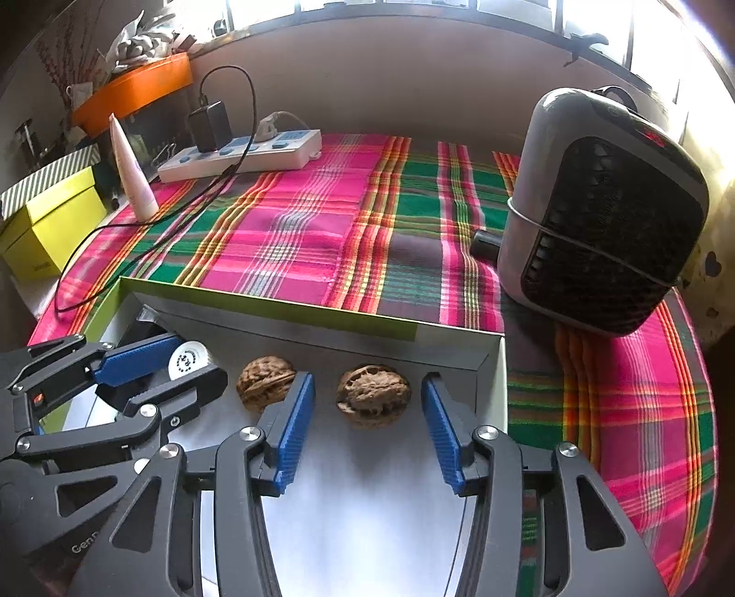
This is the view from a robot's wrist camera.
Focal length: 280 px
* **closer to camera (the walnut vs the power strip):** The walnut
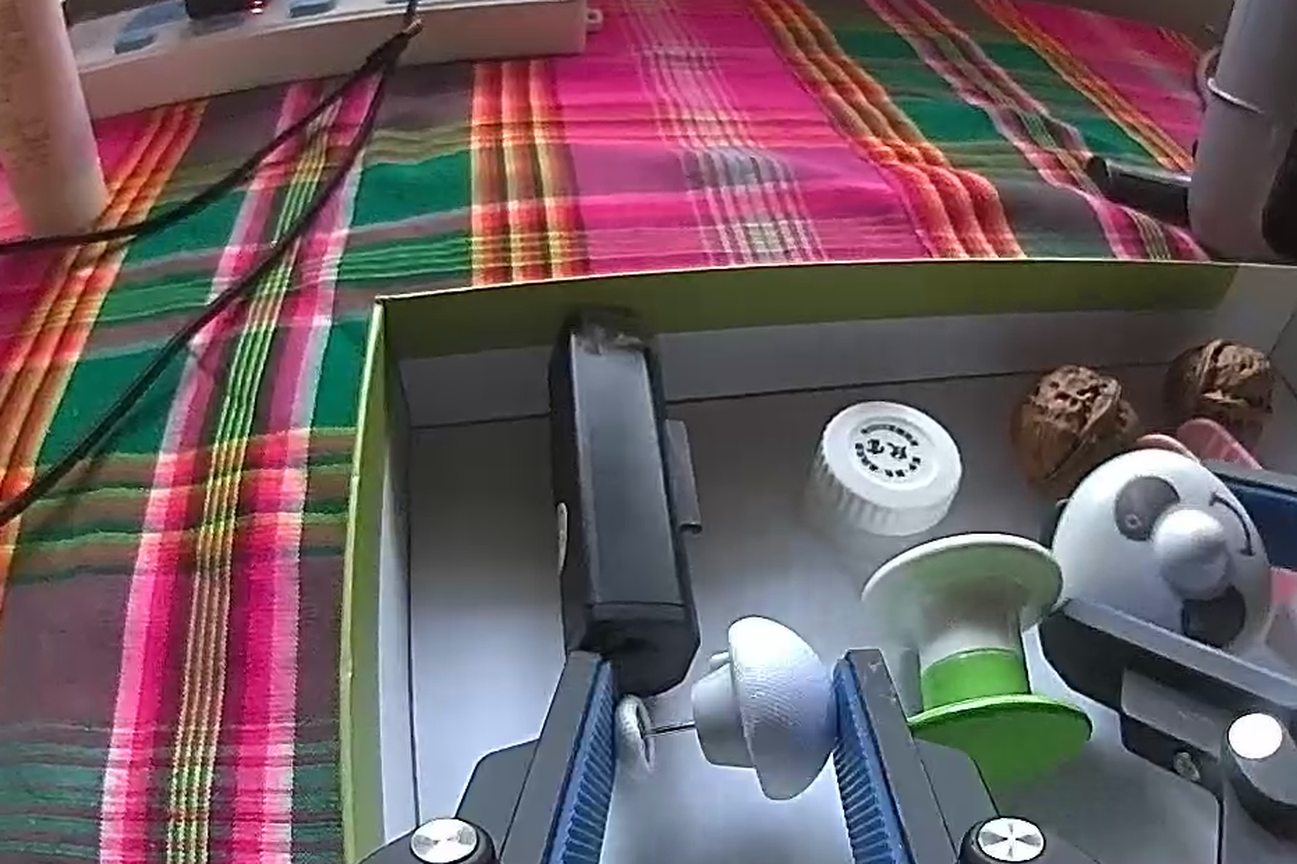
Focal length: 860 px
* **closer to camera (the white cap vs the small white mushroom-shaped knob):** The small white mushroom-shaped knob
